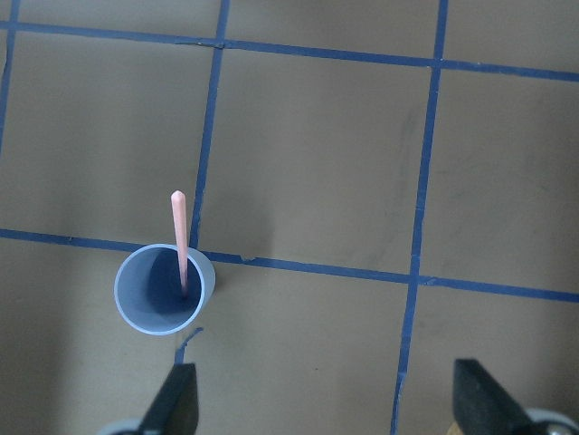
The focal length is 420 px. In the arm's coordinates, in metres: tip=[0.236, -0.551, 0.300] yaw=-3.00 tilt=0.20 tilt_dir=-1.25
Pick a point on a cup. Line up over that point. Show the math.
Cup: at (164, 292)
Where the gripper would land: (314, 294)
Error right in the picture ~ -0.160 m
Error up in the picture ~ 0.008 m
Picture right, in the arm's axes = (cos(yaw), sin(yaw)) = (cos(-3.00), sin(-3.00)) = (-0.990, -0.141)
Picture up, in the arm's axes = (-sin(yaw), cos(yaw)) = (0.141, -0.990)
Move = error right * picture right + error up * picture up = -0.160 * (-0.990, -0.141) + 0.008 * (0.141, -0.990) = (0.160, 0.015) m
Target = tip + move = (0.236, -0.551) + (0.160, 0.015) = (0.396, -0.536) m
Distance to move = sqrt(0.160**2 + 0.015**2) = 0.161 m
Lined up already (within 0.02 m)? 0.161 >= 0.02, so no
